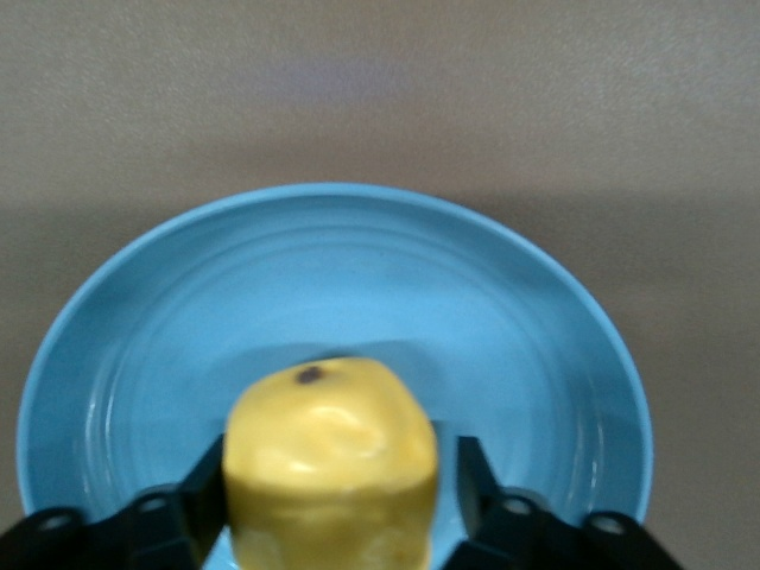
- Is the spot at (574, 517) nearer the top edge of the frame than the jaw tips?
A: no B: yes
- A
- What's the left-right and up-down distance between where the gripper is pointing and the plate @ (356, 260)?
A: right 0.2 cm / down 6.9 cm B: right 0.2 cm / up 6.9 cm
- B
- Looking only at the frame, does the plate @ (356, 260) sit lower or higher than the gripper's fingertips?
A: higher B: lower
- A
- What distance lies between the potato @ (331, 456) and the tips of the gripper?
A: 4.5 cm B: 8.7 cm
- A
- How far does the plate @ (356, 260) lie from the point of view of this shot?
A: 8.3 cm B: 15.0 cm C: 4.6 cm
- B
